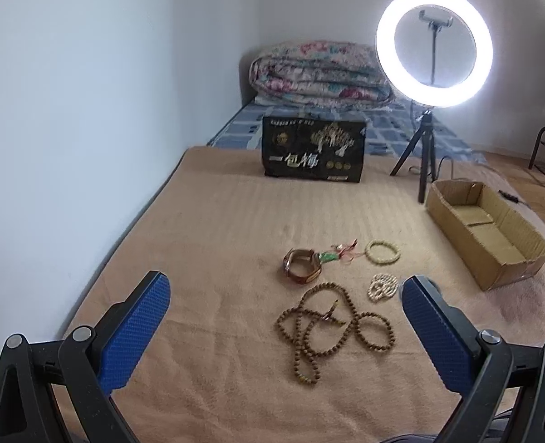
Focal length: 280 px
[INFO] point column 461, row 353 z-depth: 6 centimetres.
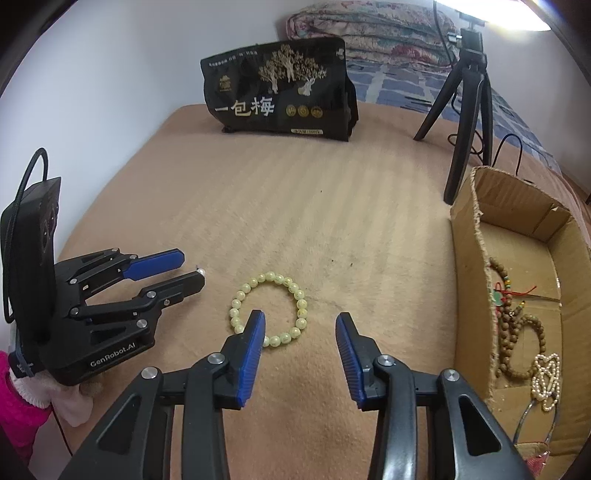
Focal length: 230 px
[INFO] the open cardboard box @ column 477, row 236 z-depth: 11 centimetres.
